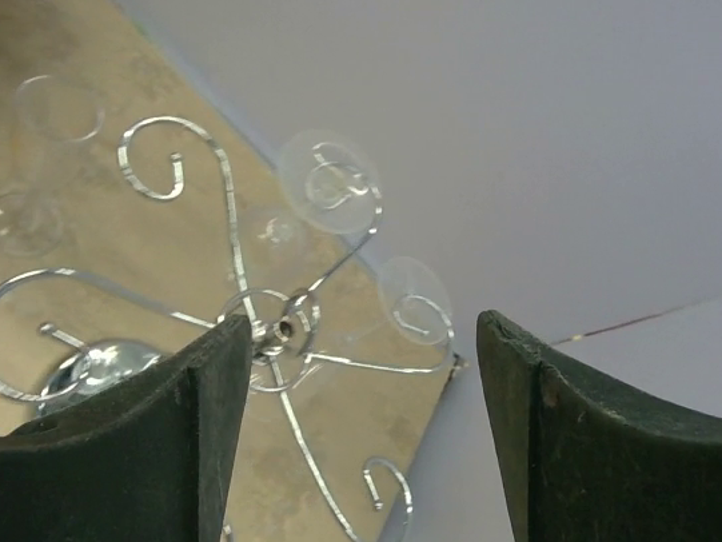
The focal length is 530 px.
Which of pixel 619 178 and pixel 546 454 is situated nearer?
pixel 546 454

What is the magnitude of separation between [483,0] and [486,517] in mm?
552

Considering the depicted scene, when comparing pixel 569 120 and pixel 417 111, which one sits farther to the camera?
pixel 417 111

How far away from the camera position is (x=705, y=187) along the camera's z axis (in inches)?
20.58

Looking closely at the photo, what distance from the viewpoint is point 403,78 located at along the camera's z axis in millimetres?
588

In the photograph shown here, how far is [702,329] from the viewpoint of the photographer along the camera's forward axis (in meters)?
0.575

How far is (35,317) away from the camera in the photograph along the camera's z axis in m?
0.501

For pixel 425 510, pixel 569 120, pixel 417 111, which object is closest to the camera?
pixel 569 120

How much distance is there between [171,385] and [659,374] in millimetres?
609

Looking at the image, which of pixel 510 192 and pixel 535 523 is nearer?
pixel 535 523

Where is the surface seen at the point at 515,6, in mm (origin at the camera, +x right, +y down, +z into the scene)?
(148, -254, 492)

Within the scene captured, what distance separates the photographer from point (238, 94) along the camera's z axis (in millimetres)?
702

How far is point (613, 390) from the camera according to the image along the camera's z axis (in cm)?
8.8

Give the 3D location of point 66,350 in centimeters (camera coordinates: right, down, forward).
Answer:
(-28.6, 7.7, 50.7)

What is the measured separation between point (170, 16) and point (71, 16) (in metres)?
0.115

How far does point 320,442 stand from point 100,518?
1.973 feet

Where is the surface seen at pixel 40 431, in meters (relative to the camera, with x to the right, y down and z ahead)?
(-0.043, 0.022, 0.071)

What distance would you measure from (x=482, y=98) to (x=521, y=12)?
95 millimetres

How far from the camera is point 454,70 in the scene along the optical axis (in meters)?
0.557

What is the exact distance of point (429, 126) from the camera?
0.613 meters

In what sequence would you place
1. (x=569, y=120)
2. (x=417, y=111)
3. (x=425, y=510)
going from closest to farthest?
(x=569, y=120)
(x=417, y=111)
(x=425, y=510)

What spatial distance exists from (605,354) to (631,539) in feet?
2.146

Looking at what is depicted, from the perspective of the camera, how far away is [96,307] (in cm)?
53.7
